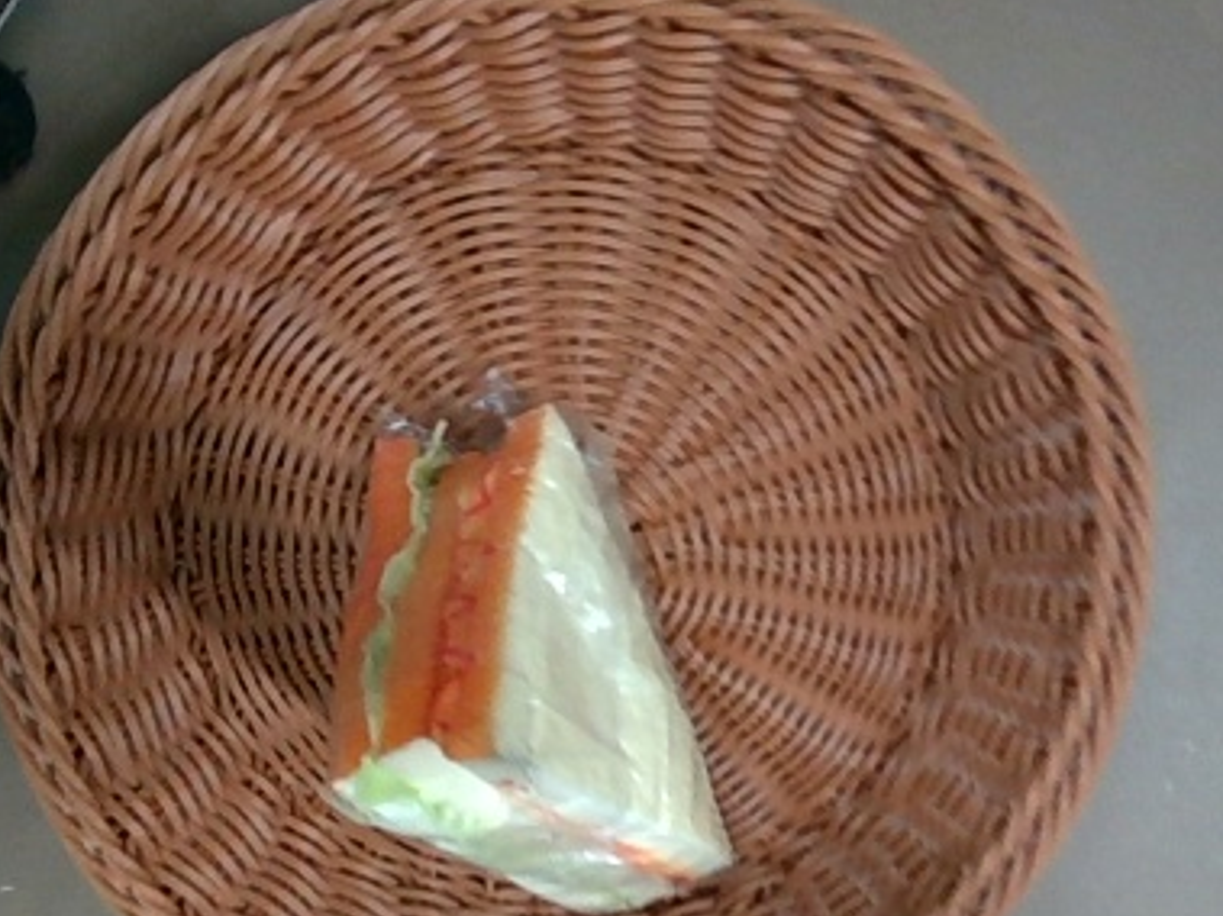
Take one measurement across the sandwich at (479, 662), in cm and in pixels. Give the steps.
True size ≈ 13.6 cm
Edges: (400, 420), (559, 904)
Size in the image = √((559 - 400)² + (904 - 420)²) = 509 px
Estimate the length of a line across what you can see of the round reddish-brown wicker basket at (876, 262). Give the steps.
True size ≈ 28.8 cm
Edges: (5, 342), (1119, 713)
Size in the image = √((1119 - 5)² + (713 - 342)²) = 1174 px
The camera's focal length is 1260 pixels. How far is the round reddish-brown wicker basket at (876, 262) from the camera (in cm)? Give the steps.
Distance from the camera = focal length × true size / size in the image = 1260 × 28.8 / 1174 = 30.9 cm
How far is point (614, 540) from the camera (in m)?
0.327
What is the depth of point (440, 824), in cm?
25.7
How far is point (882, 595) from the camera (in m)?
0.354
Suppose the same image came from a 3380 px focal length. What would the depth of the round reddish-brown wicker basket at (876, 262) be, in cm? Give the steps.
Distance from the camera = focal length × true size / size in the image = 3380 × 28.8 / 1174 = 82.9 cm
